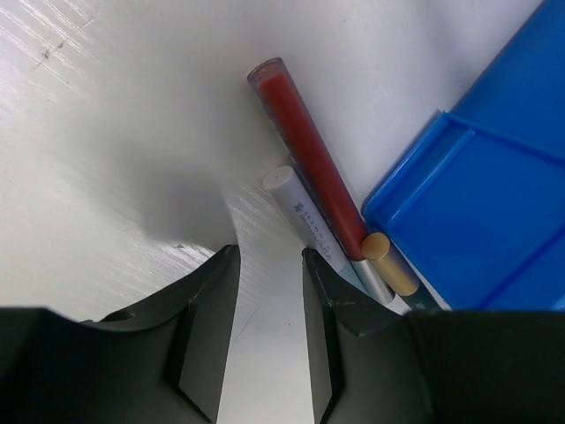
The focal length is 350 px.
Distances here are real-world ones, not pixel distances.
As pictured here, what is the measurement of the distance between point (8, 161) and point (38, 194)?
1.3cm

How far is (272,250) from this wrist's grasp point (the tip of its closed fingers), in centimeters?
0.6

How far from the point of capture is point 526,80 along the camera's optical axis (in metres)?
0.116

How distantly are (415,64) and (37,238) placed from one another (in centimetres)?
15.1

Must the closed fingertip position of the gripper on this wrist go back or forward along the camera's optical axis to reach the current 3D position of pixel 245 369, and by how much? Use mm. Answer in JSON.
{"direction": "forward", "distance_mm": 45}

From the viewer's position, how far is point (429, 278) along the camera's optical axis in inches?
4.65

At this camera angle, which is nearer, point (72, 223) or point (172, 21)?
point (172, 21)

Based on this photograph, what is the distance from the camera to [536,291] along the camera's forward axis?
3.48 inches

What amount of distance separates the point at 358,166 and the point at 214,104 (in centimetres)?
6.4

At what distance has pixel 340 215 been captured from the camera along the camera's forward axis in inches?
5.44

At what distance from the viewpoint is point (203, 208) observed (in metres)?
0.135

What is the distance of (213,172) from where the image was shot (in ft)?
0.421

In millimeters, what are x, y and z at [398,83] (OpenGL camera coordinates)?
(44, 49, -129)

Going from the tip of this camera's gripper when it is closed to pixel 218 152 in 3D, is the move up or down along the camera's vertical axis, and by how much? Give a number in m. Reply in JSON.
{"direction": "up", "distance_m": 0.039}

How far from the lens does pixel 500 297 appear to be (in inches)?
3.79

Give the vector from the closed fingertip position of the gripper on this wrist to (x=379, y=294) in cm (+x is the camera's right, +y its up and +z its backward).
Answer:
(5.3, -2.2, -1.9)

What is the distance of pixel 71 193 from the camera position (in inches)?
4.65

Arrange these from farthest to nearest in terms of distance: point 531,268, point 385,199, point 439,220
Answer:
1. point 385,199
2. point 439,220
3. point 531,268

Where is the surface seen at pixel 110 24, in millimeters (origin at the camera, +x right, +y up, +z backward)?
(-48, 54, -97)

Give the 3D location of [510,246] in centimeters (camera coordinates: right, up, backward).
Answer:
(6.6, -0.9, -9.9)

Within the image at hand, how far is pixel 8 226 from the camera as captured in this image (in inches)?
4.67

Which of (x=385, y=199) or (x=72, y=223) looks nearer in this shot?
(x=72, y=223)

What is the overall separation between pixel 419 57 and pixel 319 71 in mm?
39

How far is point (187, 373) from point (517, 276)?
9.0 centimetres

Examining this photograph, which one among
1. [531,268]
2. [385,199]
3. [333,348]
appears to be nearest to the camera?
[333,348]

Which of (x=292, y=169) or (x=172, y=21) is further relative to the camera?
(x=292, y=169)

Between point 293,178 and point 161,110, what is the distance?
0.165 feet
